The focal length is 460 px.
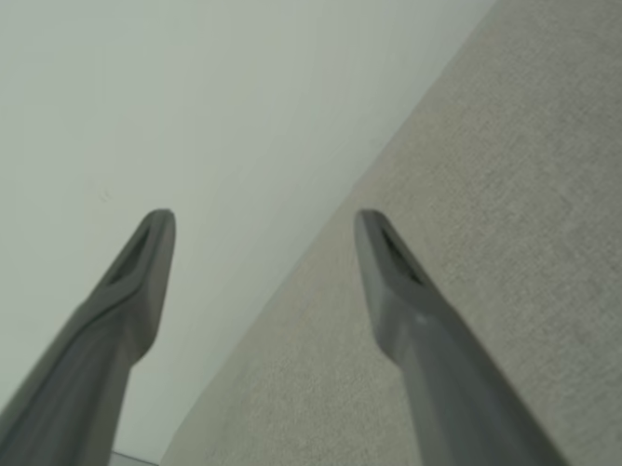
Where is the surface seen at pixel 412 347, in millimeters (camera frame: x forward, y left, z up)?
(80, -17, -19)

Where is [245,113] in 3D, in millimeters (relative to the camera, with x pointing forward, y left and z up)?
(601, 89, 163)

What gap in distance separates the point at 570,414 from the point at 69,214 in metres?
0.709

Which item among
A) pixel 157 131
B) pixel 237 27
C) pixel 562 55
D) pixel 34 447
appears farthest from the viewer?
pixel 157 131

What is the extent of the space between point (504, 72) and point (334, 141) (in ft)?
1.082

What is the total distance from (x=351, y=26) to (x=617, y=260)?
17.27 inches

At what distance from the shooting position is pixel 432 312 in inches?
3.22

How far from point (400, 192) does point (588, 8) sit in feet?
0.556

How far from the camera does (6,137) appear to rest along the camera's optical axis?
0.614m

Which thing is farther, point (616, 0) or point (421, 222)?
point (421, 222)

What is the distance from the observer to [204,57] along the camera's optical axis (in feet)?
1.822

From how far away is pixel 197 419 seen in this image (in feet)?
2.045

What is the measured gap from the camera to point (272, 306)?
1.765 feet

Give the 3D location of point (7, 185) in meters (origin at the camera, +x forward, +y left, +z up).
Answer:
(0.661, 0.478, 0.074)

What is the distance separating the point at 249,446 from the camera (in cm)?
42.8

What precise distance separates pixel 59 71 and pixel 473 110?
1.722 ft

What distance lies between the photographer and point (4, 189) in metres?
0.665

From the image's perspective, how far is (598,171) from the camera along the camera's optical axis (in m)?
0.219

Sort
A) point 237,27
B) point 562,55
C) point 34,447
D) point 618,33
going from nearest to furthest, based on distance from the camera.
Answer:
point 34,447 → point 618,33 → point 562,55 → point 237,27

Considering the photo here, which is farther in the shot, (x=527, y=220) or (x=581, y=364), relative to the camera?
(x=527, y=220)

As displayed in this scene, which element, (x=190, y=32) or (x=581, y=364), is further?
(x=190, y=32)

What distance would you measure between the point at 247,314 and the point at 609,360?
2.247 ft

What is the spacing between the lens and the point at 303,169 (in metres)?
0.654
